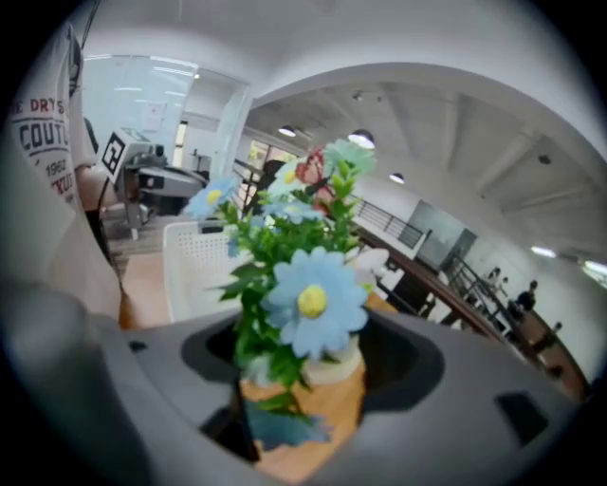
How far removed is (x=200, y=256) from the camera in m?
0.379

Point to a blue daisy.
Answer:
[312, 298]

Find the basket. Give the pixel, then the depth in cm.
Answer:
(194, 266), 37.6 cm

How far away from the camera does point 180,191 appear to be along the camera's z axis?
158 millimetres

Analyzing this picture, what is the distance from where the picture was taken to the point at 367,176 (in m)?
6.472
